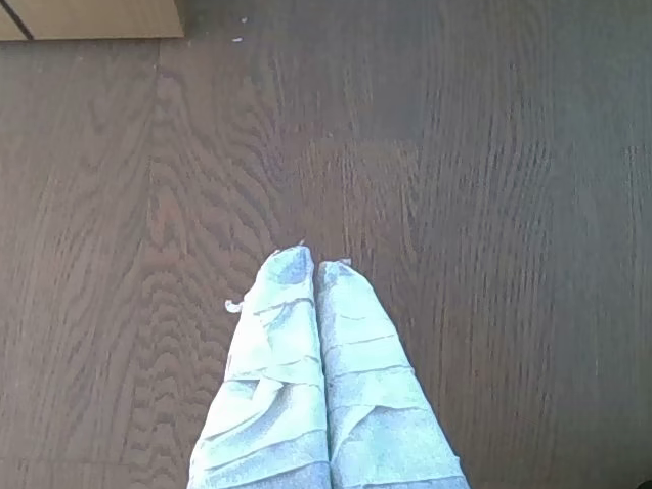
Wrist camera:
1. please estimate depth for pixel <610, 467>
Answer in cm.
approximately 62.9 cm
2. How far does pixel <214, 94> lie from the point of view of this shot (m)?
approximately 0.679 m
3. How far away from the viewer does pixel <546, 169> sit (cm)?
approximately 68.5 cm
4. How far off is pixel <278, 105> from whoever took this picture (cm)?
approximately 68.1 cm
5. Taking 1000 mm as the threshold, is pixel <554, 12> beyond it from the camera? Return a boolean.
false
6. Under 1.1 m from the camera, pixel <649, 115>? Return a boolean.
true
